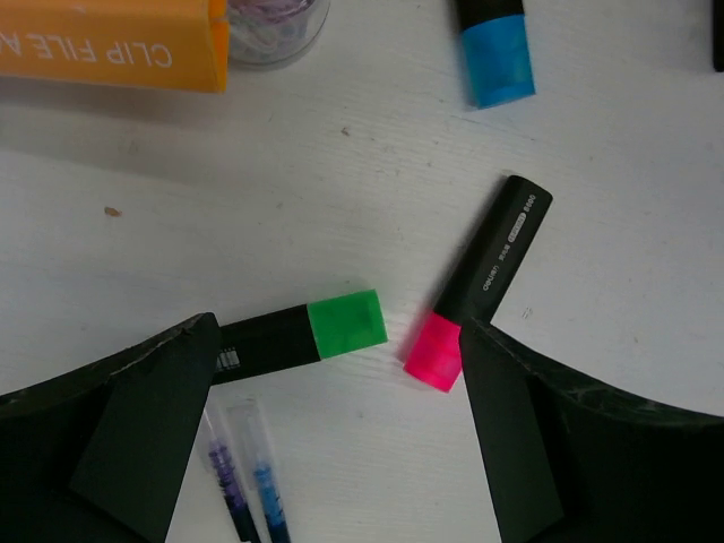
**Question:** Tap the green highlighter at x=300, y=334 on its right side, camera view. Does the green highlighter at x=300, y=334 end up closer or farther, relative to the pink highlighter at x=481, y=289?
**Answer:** farther

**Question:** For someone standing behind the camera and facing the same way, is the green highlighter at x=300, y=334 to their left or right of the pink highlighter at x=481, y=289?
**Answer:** left

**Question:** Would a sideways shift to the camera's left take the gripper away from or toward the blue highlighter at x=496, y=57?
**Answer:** away from

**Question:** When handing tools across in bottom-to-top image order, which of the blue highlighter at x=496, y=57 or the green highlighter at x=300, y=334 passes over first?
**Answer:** the green highlighter

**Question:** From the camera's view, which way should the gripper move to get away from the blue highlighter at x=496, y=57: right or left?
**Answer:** left

